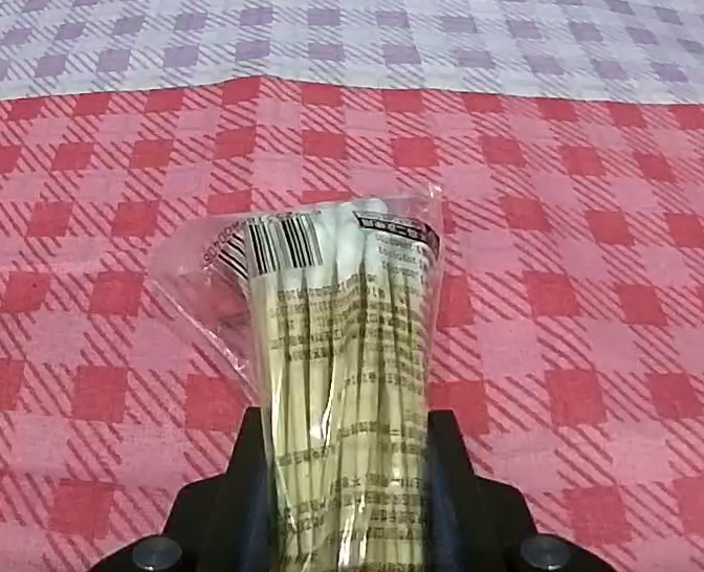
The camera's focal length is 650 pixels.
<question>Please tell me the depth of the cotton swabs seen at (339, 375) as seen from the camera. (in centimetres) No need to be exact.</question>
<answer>11 cm</answer>
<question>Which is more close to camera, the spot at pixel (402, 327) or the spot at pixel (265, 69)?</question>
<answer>the spot at pixel (402, 327)</answer>
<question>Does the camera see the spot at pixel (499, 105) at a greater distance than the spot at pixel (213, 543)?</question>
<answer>yes</answer>
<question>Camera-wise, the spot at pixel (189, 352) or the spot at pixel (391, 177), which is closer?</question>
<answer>the spot at pixel (189, 352)</answer>
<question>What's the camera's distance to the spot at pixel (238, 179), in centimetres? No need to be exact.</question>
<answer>17 cm</answer>
